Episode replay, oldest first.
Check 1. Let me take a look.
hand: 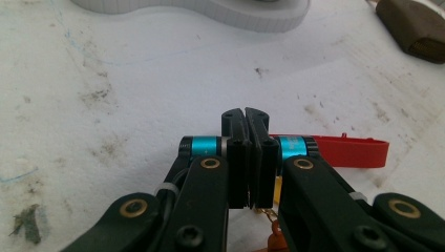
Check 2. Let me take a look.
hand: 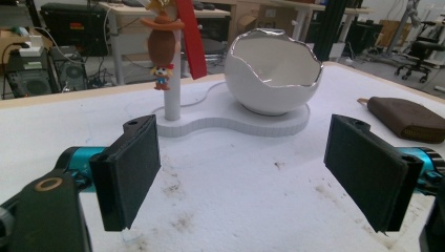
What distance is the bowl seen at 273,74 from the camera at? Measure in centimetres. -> approximately 37.9 cm
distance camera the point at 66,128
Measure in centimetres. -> approximately 27.5 cm
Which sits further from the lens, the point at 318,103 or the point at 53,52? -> the point at 53,52
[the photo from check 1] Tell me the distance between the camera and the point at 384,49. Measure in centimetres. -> approximately 28.3 cm
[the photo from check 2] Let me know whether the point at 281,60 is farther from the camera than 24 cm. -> yes
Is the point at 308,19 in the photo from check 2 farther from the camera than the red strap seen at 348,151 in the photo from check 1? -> yes
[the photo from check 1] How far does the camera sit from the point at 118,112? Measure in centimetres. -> approximately 13.1 cm
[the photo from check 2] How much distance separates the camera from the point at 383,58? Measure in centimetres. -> approximately 358.3 cm
